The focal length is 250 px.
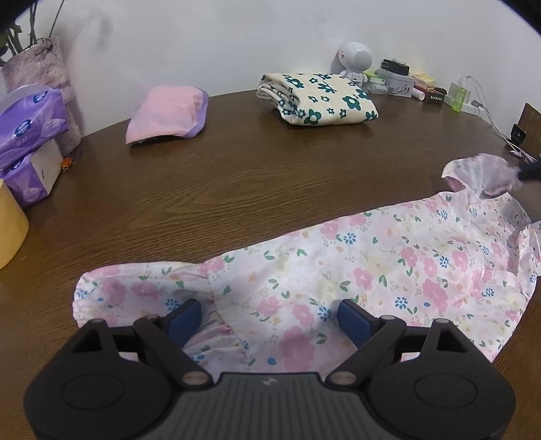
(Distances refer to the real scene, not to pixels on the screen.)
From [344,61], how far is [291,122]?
32.9 cm

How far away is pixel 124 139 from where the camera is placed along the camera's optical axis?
343 millimetres

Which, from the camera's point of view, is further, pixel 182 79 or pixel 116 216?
pixel 182 79

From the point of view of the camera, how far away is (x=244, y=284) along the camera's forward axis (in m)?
0.15

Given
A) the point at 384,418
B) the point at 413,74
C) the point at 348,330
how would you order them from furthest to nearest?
the point at 413,74 → the point at 348,330 → the point at 384,418

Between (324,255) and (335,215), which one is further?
(335,215)

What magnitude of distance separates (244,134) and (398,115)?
0.34 m

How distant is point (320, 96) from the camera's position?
1.085ft

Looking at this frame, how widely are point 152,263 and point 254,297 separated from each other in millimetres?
76

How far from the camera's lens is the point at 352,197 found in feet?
0.78

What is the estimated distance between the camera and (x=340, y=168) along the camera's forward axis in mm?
271

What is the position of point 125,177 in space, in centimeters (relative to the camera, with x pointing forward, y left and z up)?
(26.6, 17.9, 8.1)

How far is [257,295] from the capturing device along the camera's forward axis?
0.15 m

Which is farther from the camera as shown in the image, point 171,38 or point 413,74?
point 413,74

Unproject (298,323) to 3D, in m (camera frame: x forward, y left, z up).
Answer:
(0.137, -0.016, -0.046)

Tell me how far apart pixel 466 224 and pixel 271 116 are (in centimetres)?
32.0

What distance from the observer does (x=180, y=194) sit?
0.24m

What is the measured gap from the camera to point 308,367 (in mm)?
126

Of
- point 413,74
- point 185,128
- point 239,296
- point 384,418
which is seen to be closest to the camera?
point 384,418

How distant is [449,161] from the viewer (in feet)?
1.01

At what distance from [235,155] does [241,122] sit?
0.341 ft

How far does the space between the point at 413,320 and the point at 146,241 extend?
21.7 cm

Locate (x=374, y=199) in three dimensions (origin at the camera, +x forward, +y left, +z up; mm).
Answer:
(237, -107, 45)
